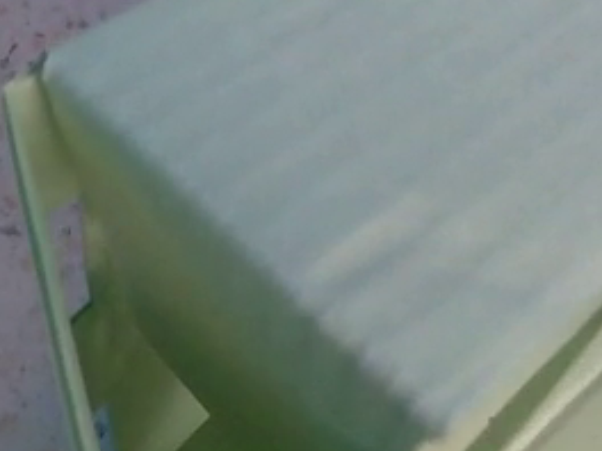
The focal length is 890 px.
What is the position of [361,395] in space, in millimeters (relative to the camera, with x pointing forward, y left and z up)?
(59, -4, -11)

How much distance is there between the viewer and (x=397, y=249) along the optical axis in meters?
0.062

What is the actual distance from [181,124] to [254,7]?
0.013 meters

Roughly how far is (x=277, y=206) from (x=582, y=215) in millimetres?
21

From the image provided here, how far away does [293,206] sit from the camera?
6.3 centimetres

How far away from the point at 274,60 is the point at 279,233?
0.016 metres

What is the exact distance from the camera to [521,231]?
0.207 feet

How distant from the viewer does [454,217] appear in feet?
0.208

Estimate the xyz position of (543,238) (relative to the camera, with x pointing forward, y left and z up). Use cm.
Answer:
(6.3, -1.7, -0.1)

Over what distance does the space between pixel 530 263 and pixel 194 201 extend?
0.024 meters

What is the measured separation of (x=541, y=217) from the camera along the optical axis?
64 mm

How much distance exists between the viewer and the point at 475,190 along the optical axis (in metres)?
0.065

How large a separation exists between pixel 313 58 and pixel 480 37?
0.045ft

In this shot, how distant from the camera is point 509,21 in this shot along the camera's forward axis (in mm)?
73

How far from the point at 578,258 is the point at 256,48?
0.029 meters

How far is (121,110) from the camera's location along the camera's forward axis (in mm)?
66

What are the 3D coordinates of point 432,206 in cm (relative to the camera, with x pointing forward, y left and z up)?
(6.4, -0.9, 0.1)

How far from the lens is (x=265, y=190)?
0.210 ft
